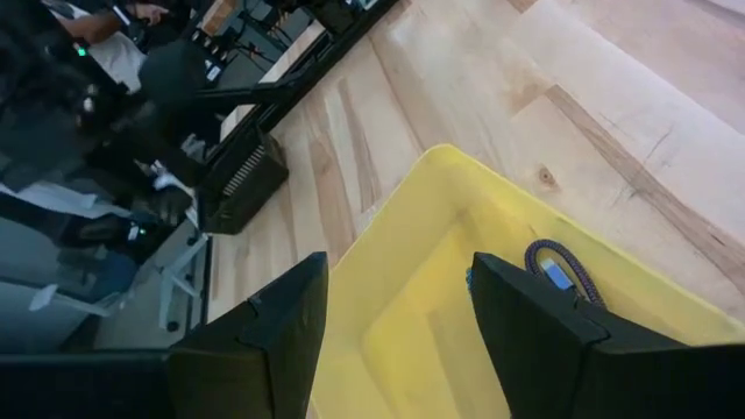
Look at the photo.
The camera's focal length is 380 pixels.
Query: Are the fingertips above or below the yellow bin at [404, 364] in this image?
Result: above
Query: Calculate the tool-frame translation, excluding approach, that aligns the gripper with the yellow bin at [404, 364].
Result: right 1.5 cm, down 15.6 cm
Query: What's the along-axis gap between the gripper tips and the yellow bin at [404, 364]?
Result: 12.9 cm
